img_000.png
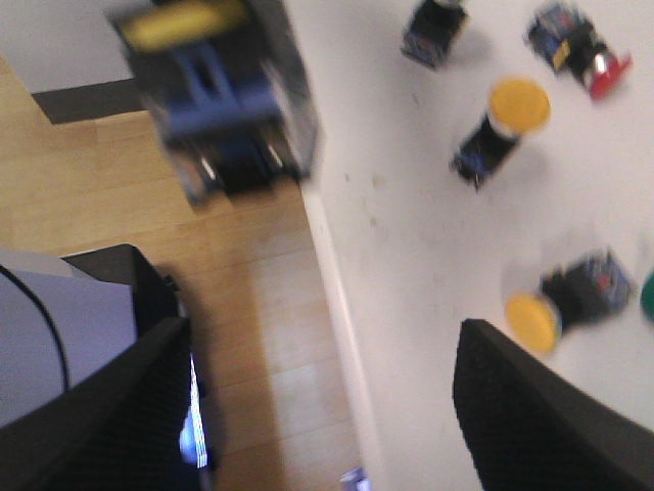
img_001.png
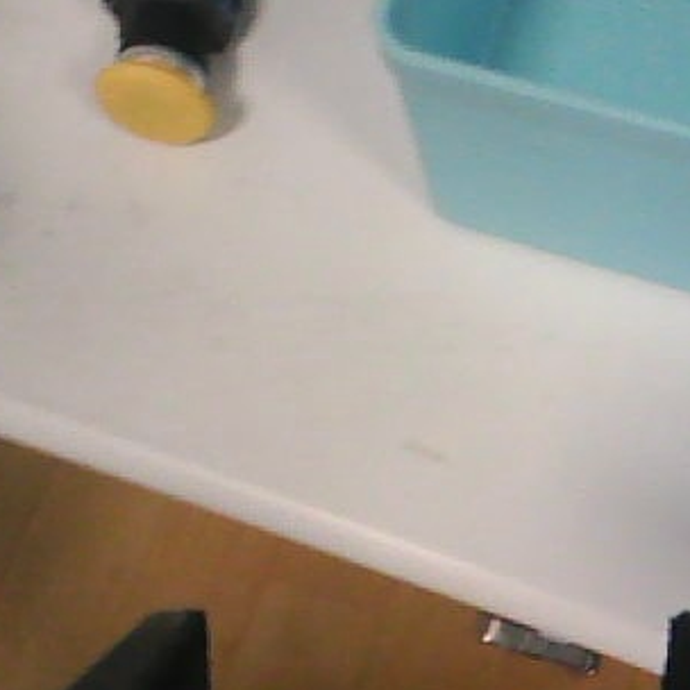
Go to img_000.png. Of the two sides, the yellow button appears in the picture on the right.
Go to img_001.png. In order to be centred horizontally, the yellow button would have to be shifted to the right.
